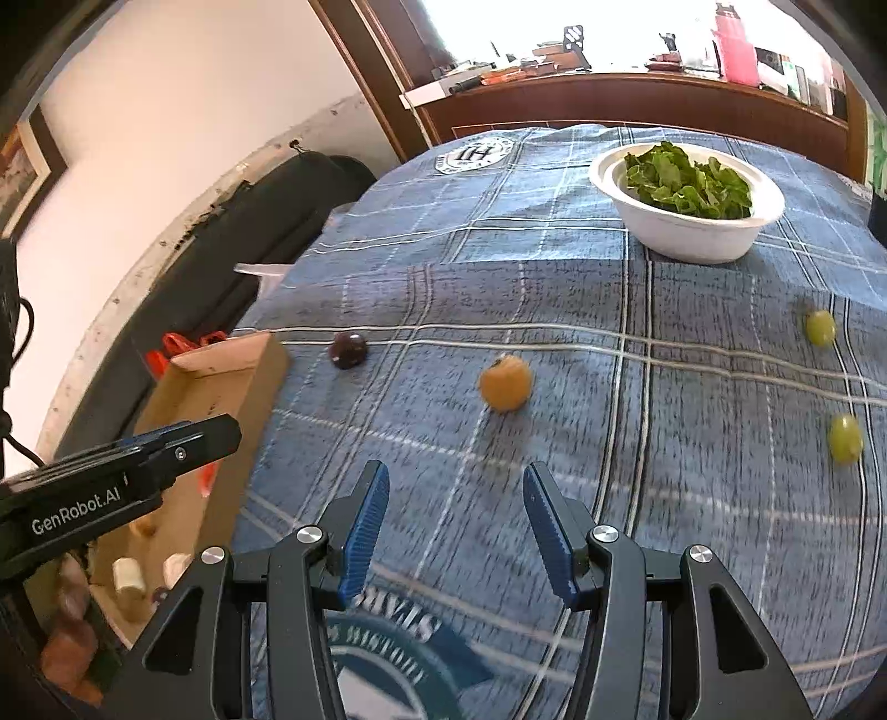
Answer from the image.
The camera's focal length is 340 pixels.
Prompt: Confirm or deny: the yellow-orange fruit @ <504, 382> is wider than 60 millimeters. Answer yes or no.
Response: no

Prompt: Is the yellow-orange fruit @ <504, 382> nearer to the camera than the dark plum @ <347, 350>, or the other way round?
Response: the yellow-orange fruit

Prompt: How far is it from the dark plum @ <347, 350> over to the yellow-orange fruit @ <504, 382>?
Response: around 12.3 centimeters

